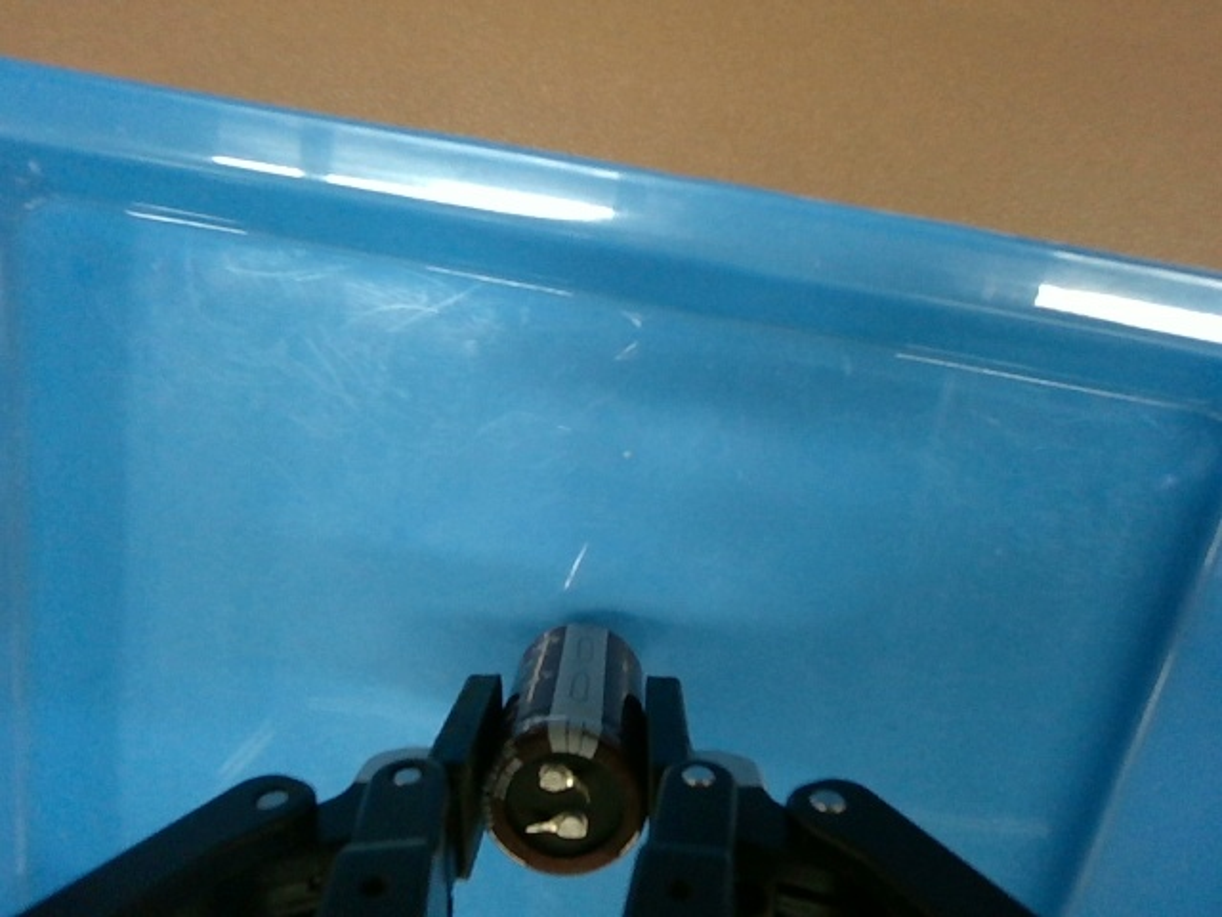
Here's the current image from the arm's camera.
Query: Does the blue tray at 371,402 need to move down or up in the image so that it reaches the capacitor?
Result: Down.
Query: in this photo, which way does the blue tray at 371,402 have to slide to end up at the capacitor: right or left?
Result: Right.
Query: Is the capacitor more than 1cm in width? Yes or no?
Result: Yes.
